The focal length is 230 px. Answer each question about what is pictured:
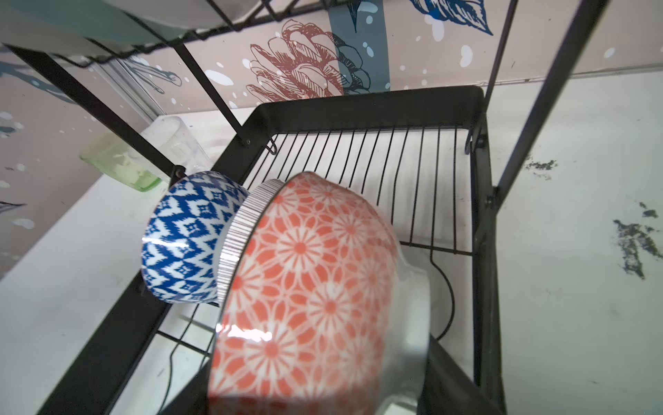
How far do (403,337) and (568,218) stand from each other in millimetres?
238

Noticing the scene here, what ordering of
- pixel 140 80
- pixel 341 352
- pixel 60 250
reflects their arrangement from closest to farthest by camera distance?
1. pixel 341 352
2. pixel 60 250
3. pixel 140 80

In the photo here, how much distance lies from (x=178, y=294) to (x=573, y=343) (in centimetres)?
29.1

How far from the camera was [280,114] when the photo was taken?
0.337 m

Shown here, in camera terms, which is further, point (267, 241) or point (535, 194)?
point (535, 194)

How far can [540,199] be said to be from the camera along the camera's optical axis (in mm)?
223

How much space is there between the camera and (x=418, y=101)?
26.4 centimetres

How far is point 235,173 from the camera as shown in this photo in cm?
30.7

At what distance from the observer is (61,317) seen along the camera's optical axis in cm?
31.3

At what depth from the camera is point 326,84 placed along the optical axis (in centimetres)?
44.5

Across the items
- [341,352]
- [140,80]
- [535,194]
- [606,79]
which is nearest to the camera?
[341,352]

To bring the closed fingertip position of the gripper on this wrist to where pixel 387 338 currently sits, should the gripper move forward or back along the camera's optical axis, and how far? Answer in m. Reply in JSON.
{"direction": "back", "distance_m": 0.030}

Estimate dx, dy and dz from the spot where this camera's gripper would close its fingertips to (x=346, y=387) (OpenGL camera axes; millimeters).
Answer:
(5, 8, 37)

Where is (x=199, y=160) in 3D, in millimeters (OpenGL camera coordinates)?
(-203, 62, -360)

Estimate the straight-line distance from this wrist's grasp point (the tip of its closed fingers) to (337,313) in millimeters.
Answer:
41

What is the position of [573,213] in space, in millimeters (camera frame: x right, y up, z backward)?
(219, -8, -208)

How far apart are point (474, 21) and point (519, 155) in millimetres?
327

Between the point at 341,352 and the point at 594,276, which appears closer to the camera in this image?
the point at 341,352

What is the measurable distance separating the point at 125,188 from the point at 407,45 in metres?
0.565

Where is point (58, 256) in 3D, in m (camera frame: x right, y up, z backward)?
(-0.458, -0.083, -0.391)

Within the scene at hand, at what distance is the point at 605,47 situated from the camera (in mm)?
293

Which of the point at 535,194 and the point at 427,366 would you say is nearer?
the point at 427,366

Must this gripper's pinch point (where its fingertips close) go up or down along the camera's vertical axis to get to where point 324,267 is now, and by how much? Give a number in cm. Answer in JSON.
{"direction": "up", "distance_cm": 3.4}

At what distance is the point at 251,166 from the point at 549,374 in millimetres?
352

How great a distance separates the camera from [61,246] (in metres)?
0.404

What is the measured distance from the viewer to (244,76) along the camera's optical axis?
487mm

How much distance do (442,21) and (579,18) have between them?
0.339 metres
